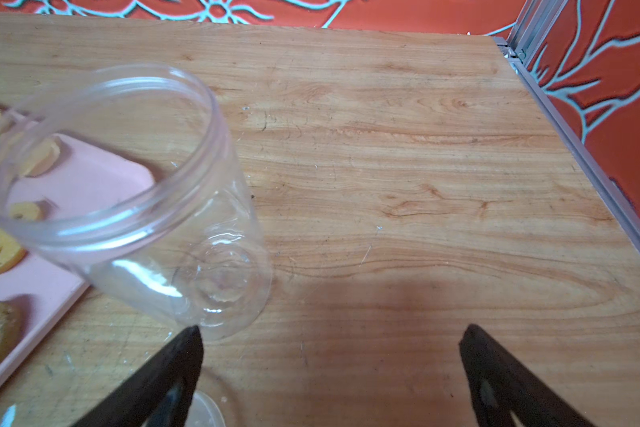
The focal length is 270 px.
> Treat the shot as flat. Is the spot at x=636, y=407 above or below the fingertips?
below
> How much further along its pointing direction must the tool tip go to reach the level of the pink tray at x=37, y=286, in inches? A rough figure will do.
2
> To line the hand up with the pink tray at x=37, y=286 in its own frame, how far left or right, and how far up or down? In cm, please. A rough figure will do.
18 to the left, 3 down
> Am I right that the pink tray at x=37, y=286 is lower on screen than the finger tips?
no
